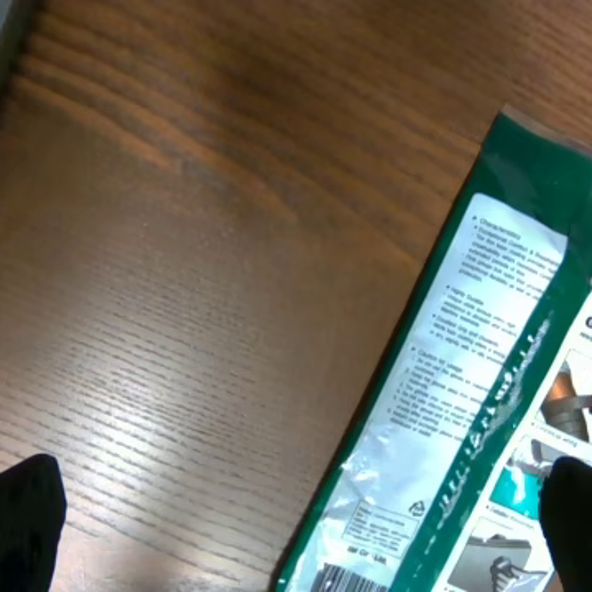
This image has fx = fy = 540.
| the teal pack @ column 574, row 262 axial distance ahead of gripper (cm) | 17 |
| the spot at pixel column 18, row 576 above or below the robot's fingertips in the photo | below |
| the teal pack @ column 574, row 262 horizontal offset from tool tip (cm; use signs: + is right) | +13 |
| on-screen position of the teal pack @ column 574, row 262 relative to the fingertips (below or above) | above |
